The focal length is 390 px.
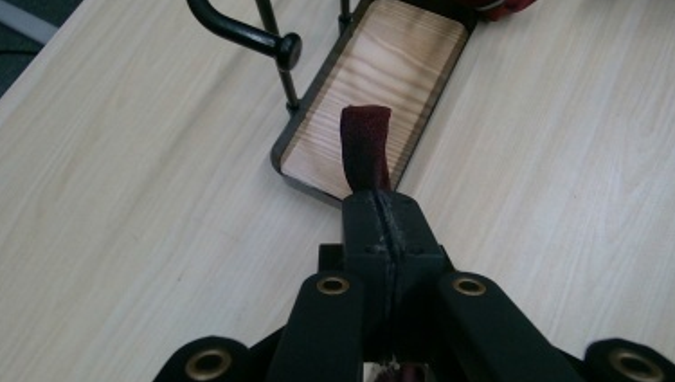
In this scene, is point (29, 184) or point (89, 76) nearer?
point (29, 184)

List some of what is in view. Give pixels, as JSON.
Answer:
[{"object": "dark red strap", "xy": [366, 148]}]

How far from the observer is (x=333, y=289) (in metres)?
0.07

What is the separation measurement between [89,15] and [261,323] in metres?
0.35

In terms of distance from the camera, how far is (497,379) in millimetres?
52

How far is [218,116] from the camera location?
1.138 ft

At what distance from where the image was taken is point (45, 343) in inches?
11.72

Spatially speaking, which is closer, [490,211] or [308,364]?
[308,364]

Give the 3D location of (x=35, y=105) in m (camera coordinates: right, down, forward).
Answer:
(-0.286, -0.081, 0.369)

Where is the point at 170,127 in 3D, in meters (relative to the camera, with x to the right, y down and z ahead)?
(-0.149, -0.057, 0.348)

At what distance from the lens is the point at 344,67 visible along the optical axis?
1.112 feet

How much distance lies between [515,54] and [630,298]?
0.703ft

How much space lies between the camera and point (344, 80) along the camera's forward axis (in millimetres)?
335

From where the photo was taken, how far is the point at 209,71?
362 millimetres

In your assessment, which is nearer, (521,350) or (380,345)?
(521,350)

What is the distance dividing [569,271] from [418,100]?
0.572ft

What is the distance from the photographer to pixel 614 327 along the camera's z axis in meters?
0.27

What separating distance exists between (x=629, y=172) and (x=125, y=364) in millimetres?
412
